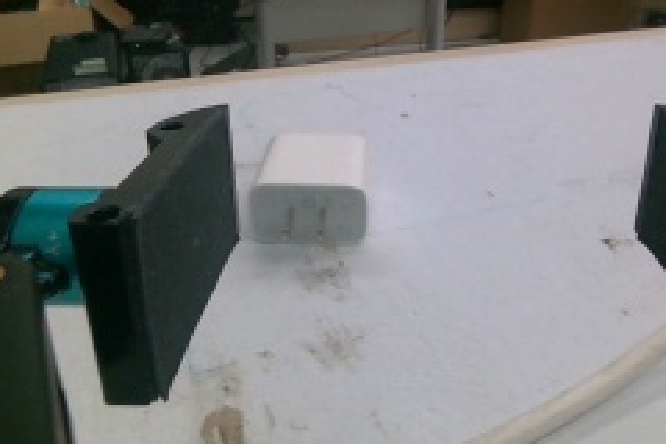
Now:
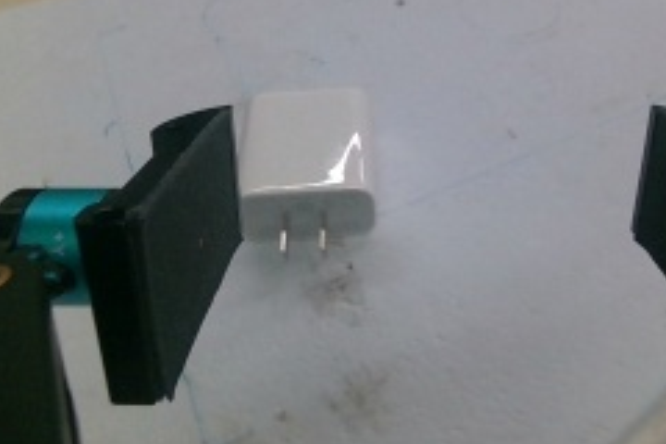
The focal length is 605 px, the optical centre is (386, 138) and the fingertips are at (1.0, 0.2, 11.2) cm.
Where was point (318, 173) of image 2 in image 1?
[321, 177]
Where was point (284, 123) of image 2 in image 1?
[295, 153]
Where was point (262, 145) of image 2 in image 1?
[275, 166]
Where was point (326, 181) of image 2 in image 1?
[327, 181]
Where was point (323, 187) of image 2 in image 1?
[325, 183]
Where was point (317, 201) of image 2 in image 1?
[319, 197]
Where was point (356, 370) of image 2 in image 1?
[336, 328]
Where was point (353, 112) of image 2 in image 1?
[355, 149]
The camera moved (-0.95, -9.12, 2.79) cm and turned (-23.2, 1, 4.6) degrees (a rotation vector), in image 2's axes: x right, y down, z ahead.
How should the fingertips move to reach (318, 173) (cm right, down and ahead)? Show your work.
In image 1: (321, 177)
Lens distortion: small
With the camera's turn undone = (321, 177) rotated by (23.2, -1, -4.6) degrees = (299, -70)
Parallax in y = -70 - 173 = -243 px
Pixels from centre = -70 - 138 = -208 px
Depth = (focal length × move down - pixels from centre × move ahead) / parallax = (605 × (-9.12) - (-208) × 2.79) / (-243) = (-5517.6 - (-580.32)) / (-243) = -4937.28 / (-243) = 20.3 cm
Right of the camera = (x - centre x) × depth / focal length = (318 - 386) × 20.3 / 605 = -2.3 cm
Down from the camera = (y - centre y) × depth / focal length = (173 - 138) × 20.3 / 605 = 1.2 cm
From the fingertips = (right, down, depth) - fingertips = (-2.3, 1.2, 20.3) - (1.0, 0.2, 11.2) = (-3.3, 1.0, 9.1) cm
Would closing now pinch that exact spot? no
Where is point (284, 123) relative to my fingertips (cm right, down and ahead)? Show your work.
In image 1: (295, 153)
Lens distortion: small
With the camera's turn undone = (295, 153) rotated by (23.2, -1, -4.6) degrees = (268, -95)
Parallax in y = -95 - 123 = -218 px
Pixels from centre = -95 - 138 = -233 px
Depth = (focal length × move down - pixels from centre × move ahead) / parallax = (605 × (-9.12) - (-233) × 2.79) / (-218) = (-5517.6 - (-650.07)) / (-218) = -4867.53 / (-218) = 22.3 cm
Right of the camera = (x - centre x) × depth / focal length = (284 - 386) × 22.3 / 605 = -3.8 cm
Down from the camera = (y - centre y) × depth / focal length = (123 - 138) × 22.3 / 605 = -0.6 cm
From the fingertips = (right, down, depth) - fingertips = (-3.8, -0.6, 22.3) - (1.0, 0.2, 11.2) = (-4.8, -0.8, 11.1) cm
Would closing now pinch that exact spot? no
